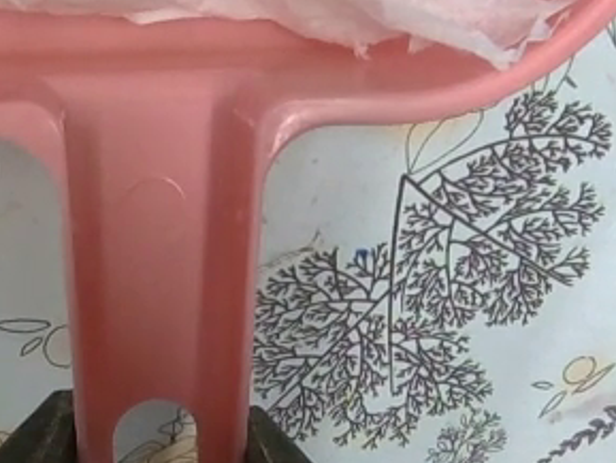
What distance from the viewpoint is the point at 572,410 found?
197 mm

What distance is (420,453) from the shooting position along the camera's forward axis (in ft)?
0.623

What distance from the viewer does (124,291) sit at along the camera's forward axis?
11.2cm

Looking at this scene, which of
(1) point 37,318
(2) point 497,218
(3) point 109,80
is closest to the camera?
(3) point 109,80

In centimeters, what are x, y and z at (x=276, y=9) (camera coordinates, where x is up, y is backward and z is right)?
(3.1, -12.0, -0.5)

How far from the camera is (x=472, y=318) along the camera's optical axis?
0.579ft

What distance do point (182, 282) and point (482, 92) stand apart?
0.046 meters

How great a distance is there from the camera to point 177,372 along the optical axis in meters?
0.117

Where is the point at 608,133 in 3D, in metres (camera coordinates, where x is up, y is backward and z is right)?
(0.017, -0.166, 0.054)

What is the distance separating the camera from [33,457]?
0.341 ft

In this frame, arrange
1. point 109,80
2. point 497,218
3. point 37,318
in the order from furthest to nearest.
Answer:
point 497,218 > point 37,318 > point 109,80

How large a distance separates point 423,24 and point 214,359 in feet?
0.170

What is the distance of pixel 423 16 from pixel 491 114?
0.163 feet

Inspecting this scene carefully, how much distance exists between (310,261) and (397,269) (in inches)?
0.71

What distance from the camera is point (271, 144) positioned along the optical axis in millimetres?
108

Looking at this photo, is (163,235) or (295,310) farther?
(295,310)

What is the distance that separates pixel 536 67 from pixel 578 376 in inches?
3.90

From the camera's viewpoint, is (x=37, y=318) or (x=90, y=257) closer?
(x=90, y=257)

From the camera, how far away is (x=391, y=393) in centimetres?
17.9

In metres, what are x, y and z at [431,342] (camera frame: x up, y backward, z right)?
(-0.023, -0.176, 0.025)

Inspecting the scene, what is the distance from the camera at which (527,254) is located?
17.3 cm

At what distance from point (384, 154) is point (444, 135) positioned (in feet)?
0.037

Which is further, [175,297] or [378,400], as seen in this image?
[378,400]
